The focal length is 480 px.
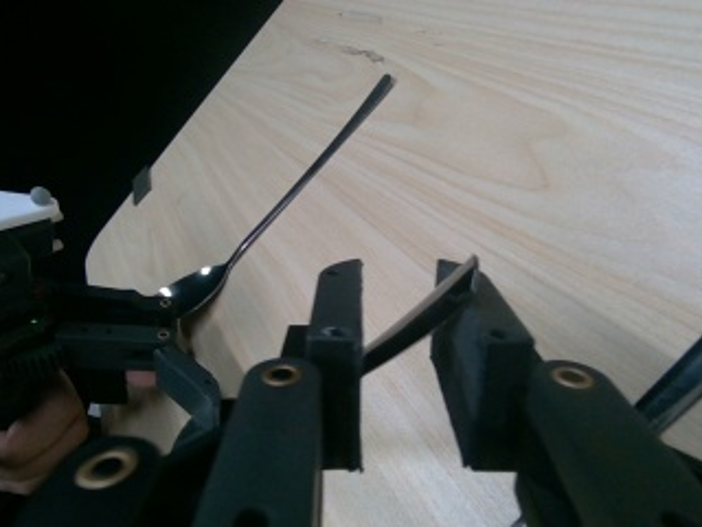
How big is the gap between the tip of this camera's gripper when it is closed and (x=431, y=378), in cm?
5.5

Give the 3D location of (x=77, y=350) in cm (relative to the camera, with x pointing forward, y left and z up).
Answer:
(20.8, 11.9, -3.8)

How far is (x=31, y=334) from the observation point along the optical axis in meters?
0.20

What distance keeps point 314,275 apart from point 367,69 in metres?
0.13

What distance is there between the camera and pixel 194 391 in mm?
200

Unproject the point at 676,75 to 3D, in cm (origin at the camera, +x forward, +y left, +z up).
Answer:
(15.0, -10.3, 6.0)

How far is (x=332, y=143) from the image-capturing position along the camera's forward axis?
0.848 feet

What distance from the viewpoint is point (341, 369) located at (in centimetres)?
7.4

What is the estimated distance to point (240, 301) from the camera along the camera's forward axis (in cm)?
24.3

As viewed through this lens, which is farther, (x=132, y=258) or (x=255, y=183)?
(x=132, y=258)

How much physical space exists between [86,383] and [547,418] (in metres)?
0.23

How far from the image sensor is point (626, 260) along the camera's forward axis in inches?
5.26

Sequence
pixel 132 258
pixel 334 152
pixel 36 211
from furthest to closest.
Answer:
pixel 132 258
pixel 334 152
pixel 36 211

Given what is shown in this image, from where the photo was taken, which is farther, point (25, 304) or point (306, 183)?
point (306, 183)

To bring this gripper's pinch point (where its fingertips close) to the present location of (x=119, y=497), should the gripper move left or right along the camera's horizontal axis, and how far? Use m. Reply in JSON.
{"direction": "left", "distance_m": 0.033}

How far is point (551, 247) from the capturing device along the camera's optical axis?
15.0 centimetres

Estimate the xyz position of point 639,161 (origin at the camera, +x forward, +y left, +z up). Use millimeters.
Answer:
(145, -88, 31)

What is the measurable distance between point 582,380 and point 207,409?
6.43 inches

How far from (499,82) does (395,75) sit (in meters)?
0.07

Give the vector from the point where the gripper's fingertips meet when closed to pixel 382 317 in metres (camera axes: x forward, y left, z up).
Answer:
(0.067, -0.003, -0.014)

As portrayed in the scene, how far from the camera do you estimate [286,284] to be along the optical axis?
22.7 centimetres

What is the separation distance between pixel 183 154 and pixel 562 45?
30.7 centimetres

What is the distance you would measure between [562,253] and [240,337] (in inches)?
5.88

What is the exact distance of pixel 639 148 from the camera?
147 millimetres

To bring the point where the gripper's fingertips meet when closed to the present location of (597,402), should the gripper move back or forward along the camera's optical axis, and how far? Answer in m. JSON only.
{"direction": "back", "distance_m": 0.050}

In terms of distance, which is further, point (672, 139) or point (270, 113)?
point (270, 113)

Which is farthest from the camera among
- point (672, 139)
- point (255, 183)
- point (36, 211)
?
point (255, 183)
